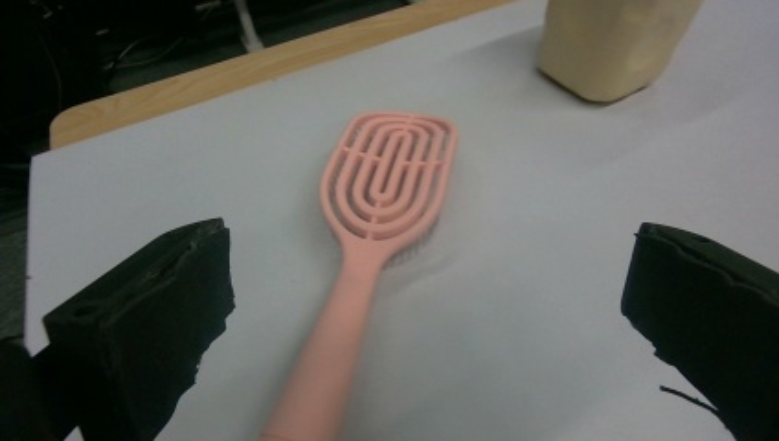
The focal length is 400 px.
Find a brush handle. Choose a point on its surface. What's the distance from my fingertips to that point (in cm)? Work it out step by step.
Where the fingertips would meet: pixel (423, 247), depth ≈ 11.4 cm
Brush handle: pixel (307, 418), depth ≈ 15.5 cm
Ahead = object depth − fingertip depth = 15.5 − 11.4 = 4.1 cm
Right of the fingertips ≈ -4.2 cm
Down from the fingertips ≈ 6.9 cm
Straight-line distance = √(ahead² + right² + down²) = √(4.1² + (-4.2)² + 6.9²) = 9.1 cm
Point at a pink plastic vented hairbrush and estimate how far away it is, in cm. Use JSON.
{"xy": [384, 179], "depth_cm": 23.5}
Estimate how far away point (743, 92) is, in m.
0.320
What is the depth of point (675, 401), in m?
0.182
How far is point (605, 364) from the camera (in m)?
0.194
